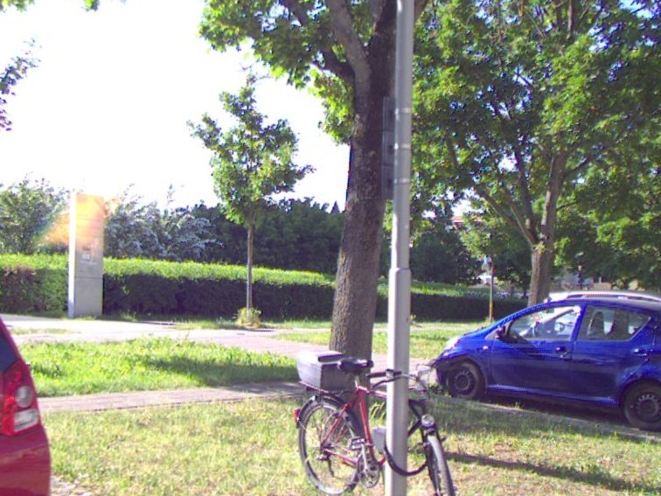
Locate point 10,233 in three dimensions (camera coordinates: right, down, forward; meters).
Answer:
(-16.60, -0.80, 43.17)

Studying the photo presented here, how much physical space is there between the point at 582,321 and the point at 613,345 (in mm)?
467

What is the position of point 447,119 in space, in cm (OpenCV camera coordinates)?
(248, -270, 1995)

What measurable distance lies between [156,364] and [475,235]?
1166 inches

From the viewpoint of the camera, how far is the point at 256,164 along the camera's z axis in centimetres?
2283

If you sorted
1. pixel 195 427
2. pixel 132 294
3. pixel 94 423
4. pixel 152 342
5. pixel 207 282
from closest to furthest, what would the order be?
1. pixel 94 423
2. pixel 195 427
3. pixel 152 342
4. pixel 132 294
5. pixel 207 282

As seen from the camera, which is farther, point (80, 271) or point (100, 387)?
point (80, 271)

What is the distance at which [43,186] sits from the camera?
43327 mm

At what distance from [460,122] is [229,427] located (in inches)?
615

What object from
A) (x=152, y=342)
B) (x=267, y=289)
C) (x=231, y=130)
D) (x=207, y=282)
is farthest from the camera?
(x=267, y=289)

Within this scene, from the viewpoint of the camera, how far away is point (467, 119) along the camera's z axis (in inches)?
840

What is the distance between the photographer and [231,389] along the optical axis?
1029 cm

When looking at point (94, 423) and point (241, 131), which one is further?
point (241, 131)

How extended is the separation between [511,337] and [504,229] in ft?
95.3

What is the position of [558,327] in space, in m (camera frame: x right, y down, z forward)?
(3.11, 1.08, 12.69)

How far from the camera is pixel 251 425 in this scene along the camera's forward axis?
849cm

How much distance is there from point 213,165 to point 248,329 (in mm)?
5357

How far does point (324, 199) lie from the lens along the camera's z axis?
68533mm

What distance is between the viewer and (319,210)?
67.8 meters

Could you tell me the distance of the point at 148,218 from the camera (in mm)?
51912

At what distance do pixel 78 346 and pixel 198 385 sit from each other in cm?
280

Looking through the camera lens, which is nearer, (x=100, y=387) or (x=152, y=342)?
(x=100, y=387)

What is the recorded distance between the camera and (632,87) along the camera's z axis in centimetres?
1780
